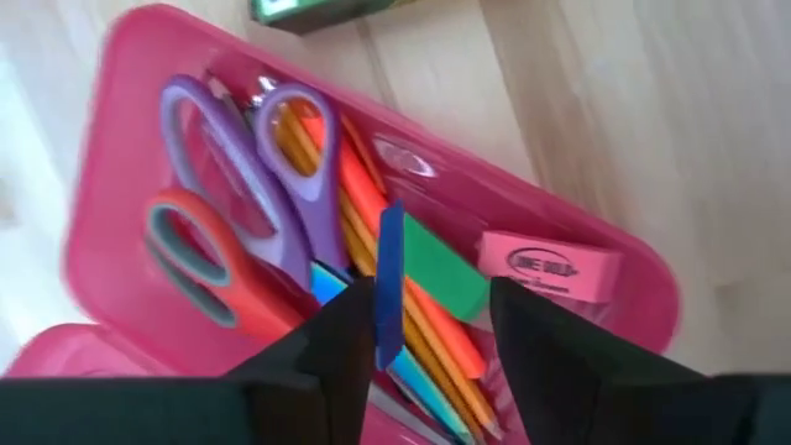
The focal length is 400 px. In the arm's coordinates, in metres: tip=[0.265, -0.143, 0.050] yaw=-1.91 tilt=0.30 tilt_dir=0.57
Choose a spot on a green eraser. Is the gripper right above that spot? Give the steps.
Green eraser: at (446, 270)
Where the gripper would land: (453, 259)
Offset right in the image ≈ -0.002 m
Offset up in the image ≈ -0.005 m
Image right, in the arm's axes = (cos(yaw), sin(yaw)) = (cos(-1.91), sin(-1.91)) = (-0.333, -0.943)
Image up, in the arm's axes = (-sin(yaw), cos(yaw)) = (0.943, -0.333)
Move = offset right · image right + offset up · image up = -0.002 · (-0.333, -0.943) + (-0.005) · (0.943, -0.333) = (-0.004, 0.004) m
Goal = tip + move = (0.265, -0.143) + (-0.004, 0.004) = (0.261, -0.139) m
Length of the move = √((-0.004)² + 0.004²) = 0.006 m
Lined up (within 0.02 m)? 0.006 < 0.02, so yes
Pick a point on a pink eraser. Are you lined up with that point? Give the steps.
Pink eraser: at (545, 262)
Where the gripper would land: (453, 259)
Offset right in the image ≈ 0.034 m
Offset up in the image ≈ -0.002 m
Image right, in the arm's axes = (cos(yaw), sin(yaw)) = (cos(-1.91), sin(-1.91)) = (-0.333, -0.943)
Image up, in the arm's axes = (-sin(yaw), cos(yaw)) = (0.943, -0.333)
Move = offset right · image right + offset up · image up = 0.034 · (-0.333, -0.943) + (-0.002) · (0.943, -0.333) = (-0.013, -0.031) m
Goal = tip + move = (0.265, -0.143) + (-0.013, -0.031) = (0.252, -0.174) m
Length of the move = √((-0.013)² + (-0.031)²) = 0.034 m
Lined up (within 0.02 m)? 0.034 ≥ 0.02, so no
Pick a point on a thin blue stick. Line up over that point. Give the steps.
Thin blue stick: at (391, 278)
Where the gripper would land: (453, 259)
Offset right in the image ≈ -0.010 m
Offset up in the image ≈ 0.007 m, ignoring height (the point only appears below the landing spot because of the viewpoint)
Image right, in the arm's axes = (cos(yaw), sin(yaw)) = (cos(-1.91), sin(-1.91)) = (-0.333, -0.943)
Image up, in the arm's axes = (-sin(yaw), cos(yaw)) = (0.943, -0.333)
Move = offset right · image right + offset up · image up = -0.010 · (-0.333, -0.943) + 0.007 · (0.943, -0.333) = (0.010, 0.007) m
Goal = tip + move = (0.265, -0.143) + (0.010, 0.007) = (0.275, -0.136) m
Length of the move = √(0.010² + 0.007²) = 0.012 m
Already lined up (within 0.02 m)? 0.012 < 0.02, so yes
